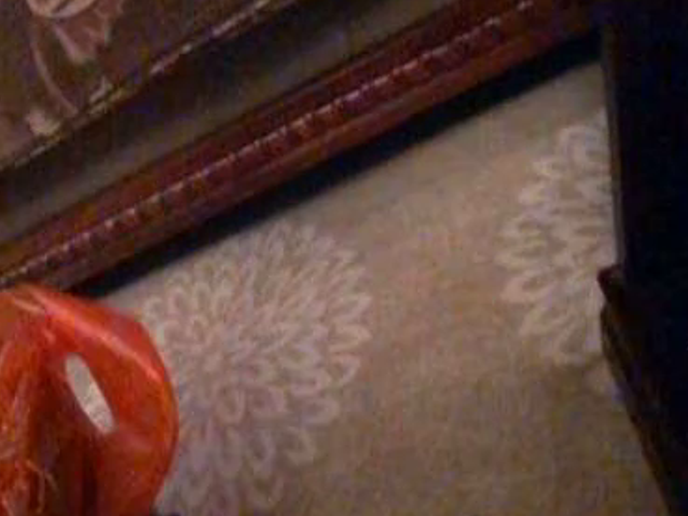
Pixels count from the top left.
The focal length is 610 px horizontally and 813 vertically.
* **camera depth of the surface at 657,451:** 0.491 meters
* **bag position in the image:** 13,414
